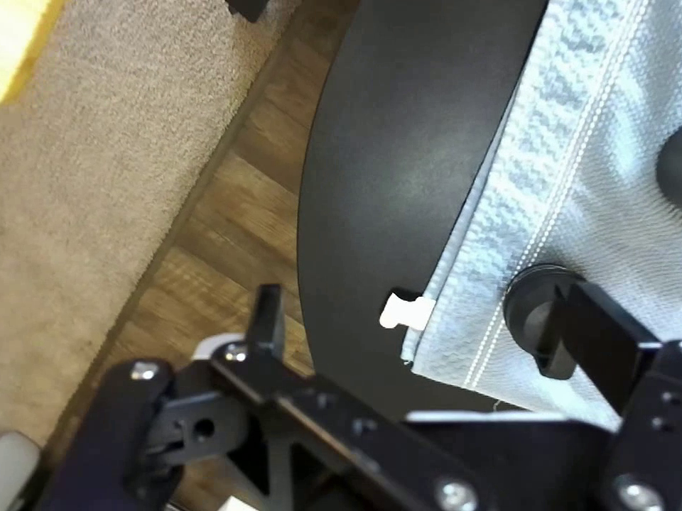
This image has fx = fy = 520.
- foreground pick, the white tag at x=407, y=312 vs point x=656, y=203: Point x=656, y=203
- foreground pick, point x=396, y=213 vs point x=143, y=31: Point x=396, y=213
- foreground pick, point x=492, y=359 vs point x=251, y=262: Point x=492, y=359
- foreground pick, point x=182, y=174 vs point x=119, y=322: Point x=182, y=174
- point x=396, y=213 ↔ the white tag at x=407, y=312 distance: 9.7 cm
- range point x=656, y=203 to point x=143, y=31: 107.8 cm
